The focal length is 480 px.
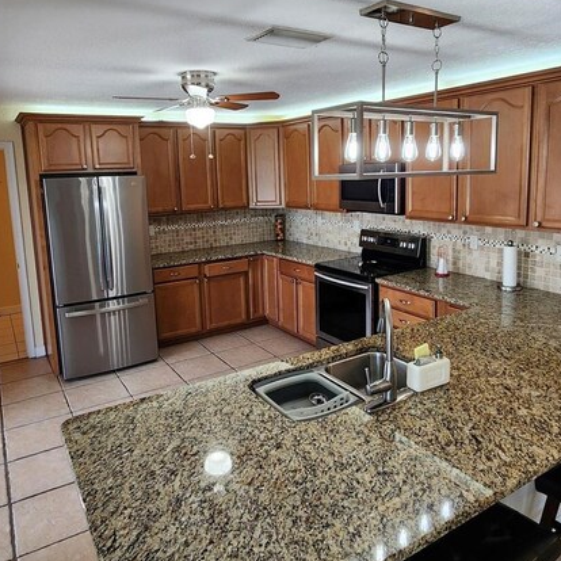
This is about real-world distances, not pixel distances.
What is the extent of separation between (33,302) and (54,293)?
2.57 ft

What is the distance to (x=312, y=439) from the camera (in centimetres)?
163

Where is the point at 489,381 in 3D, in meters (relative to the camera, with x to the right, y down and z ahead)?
(0.85, 0.41, 2.00)

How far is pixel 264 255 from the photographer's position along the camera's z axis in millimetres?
5355

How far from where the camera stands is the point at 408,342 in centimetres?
243

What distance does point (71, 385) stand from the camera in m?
4.25

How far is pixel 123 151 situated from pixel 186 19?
2.51m

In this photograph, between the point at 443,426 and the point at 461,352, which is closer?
the point at 443,426

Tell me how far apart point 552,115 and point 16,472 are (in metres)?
3.88

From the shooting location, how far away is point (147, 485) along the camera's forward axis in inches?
56.7

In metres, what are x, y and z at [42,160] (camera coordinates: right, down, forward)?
(-1.97, -1.00, 3.95)

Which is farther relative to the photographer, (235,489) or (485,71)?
(485,71)

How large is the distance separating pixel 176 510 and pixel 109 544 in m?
0.18

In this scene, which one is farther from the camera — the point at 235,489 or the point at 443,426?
the point at 443,426

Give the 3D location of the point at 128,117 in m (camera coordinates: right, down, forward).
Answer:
(-1.34, -1.44, 4.16)

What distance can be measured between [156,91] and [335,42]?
181cm

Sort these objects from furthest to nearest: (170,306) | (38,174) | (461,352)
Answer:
(170,306) → (38,174) → (461,352)

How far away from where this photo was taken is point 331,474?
1440 millimetres

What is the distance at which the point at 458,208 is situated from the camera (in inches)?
135

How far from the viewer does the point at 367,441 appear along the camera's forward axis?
5.27ft

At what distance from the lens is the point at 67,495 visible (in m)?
2.86

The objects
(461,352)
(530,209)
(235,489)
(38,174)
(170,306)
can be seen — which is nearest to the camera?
(235,489)

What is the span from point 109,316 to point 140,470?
3038 millimetres
